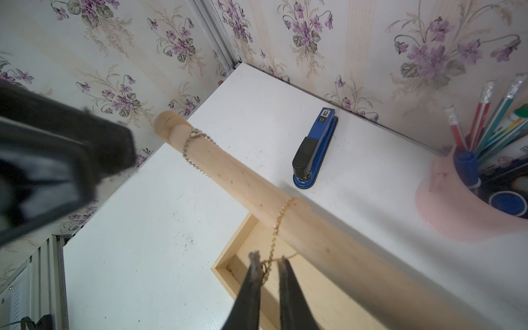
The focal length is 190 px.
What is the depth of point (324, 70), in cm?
38.0
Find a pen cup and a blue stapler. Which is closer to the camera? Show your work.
Pen cup: pixel (453, 211), depth ~ 20.3 cm
Blue stapler: pixel (308, 157), depth ~ 30.6 cm
Comparison: 20.3 < 30.6
Closer to the camera: pen cup
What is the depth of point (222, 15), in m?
0.500
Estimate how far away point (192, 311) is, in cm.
31.9
